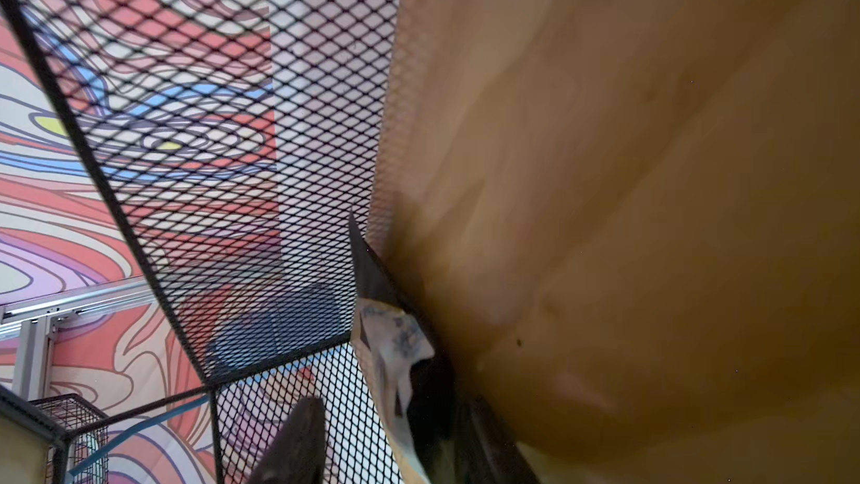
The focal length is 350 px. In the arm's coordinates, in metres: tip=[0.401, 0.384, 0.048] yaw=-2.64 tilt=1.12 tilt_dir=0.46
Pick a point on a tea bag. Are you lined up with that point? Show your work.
Tea bag: pixel (392, 355)
Where the gripper would land if it went straight down: (404, 419)
Offset right in the picture ~ -0.009 m
Offset up in the picture ~ 0.013 m
Picture right, in the arm's axes = (cos(yaw), sin(yaw)) = (cos(-2.64), sin(-2.64)) = (-0.877, -0.481)
Picture up, in the arm's axes = (-sin(yaw), cos(yaw)) = (0.481, -0.877)
Move = offset right * picture right + offset up * picture up = -0.009 * (-0.877, -0.481) + 0.013 * (0.481, -0.877) = (0.014, -0.007) m
New position = tip + move = (0.401, 0.384) + (0.014, -0.007) = (0.415, 0.377) m
Distance to move = sqrt(0.014**2 + (-0.007)**2) = 0.016 m
Lined up (within 0.02 m)? 0.016 < 0.02, so yes
